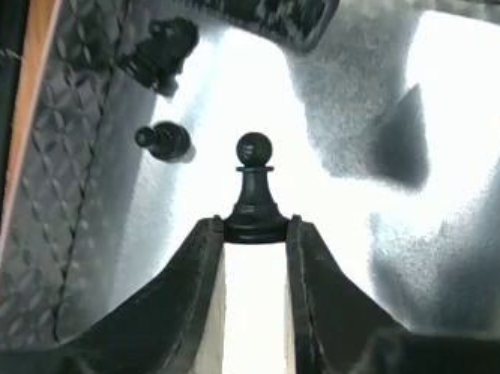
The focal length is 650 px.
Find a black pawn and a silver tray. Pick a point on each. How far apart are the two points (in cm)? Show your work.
Black pawn: at (256, 224), depth ~ 13.8 cm
Silver tray: at (419, 119), depth ~ 22.8 cm
Gap across the image ~ 6.5 cm
Depth gap = 22.8 - 13.8 = 9.0 cm
Total distance = sqrt(gap across the image**2 + depth gap**2) = sqrt(6.5**2 + 9.0**2) = 11.1 cm
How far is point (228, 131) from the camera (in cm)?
25.1
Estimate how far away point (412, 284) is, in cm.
22.6
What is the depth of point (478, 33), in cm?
22.2
